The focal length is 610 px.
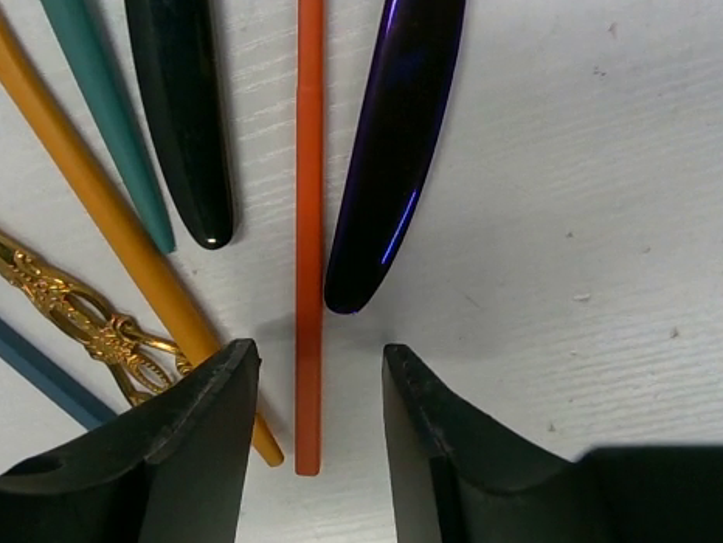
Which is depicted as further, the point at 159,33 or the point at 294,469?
the point at 294,469

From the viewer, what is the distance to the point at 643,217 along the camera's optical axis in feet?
0.455

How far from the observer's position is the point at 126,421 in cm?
9.2

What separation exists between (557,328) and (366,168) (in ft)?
0.205

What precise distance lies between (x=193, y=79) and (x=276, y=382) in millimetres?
78

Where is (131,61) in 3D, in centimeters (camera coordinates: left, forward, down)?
(4.8, 12.6, -4.4)

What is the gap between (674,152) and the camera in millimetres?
132

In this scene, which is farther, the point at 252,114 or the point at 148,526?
the point at 252,114

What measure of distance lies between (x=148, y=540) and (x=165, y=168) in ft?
0.279

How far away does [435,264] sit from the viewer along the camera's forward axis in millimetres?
144

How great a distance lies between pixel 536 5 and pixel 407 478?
0.305 ft

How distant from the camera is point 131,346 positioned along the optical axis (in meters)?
0.154

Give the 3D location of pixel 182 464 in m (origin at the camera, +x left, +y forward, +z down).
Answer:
(0.025, 0.082, 0.027)

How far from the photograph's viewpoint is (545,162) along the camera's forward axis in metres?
0.134

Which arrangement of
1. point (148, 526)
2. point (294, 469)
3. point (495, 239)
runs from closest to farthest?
point (148, 526), point (495, 239), point (294, 469)

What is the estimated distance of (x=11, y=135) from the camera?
133 millimetres

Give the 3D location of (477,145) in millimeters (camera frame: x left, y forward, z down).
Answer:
(-25, 133, -27)

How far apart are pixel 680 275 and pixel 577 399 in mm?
40

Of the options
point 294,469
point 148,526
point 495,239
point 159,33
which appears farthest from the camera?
point 294,469

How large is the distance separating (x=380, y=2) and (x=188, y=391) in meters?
0.084

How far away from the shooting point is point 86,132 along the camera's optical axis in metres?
0.133

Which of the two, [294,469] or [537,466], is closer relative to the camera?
[537,466]

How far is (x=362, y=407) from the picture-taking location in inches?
6.36
